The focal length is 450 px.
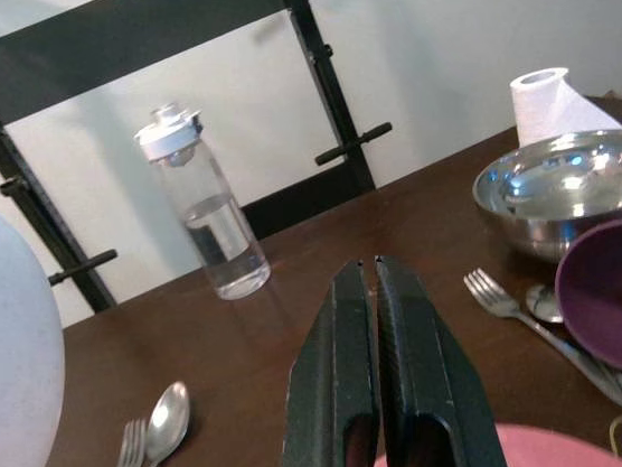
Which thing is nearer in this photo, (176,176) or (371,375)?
(371,375)

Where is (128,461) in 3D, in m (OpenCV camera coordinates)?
(-0.146, 0.182, 0.374)

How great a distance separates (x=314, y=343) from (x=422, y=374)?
0.061ft

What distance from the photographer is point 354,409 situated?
0.215ft

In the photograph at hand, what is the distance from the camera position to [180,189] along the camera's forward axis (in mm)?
501

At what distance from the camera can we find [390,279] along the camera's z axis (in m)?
0.09

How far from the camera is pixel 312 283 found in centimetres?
52.1

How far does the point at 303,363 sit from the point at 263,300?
461 millimetres

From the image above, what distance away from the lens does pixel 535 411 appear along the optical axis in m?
0.28

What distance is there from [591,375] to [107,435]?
39.0 cm

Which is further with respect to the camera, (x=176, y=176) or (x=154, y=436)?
(x=176, y=176)

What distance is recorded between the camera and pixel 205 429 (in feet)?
1.24

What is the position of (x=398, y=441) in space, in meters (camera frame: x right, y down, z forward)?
(0.013, 0.031, 0.069)

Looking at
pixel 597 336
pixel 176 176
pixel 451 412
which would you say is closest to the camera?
pixel 451 412

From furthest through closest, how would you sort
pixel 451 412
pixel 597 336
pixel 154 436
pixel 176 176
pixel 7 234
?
pixel 176 176 → pixel 154 436 → pixel 597 336 → pixel 7 234 → pixel 451 412

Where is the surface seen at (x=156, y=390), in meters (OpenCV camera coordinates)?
(-0.151, 0.152, 0.451)

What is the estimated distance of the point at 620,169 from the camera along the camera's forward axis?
38.7cm

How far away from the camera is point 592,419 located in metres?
0.26

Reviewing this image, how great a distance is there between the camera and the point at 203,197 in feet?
1.66

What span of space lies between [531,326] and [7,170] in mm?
1217

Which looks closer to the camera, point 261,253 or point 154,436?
point 154,436

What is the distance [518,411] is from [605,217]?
0.496 feet

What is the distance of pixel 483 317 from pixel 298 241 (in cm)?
31.1
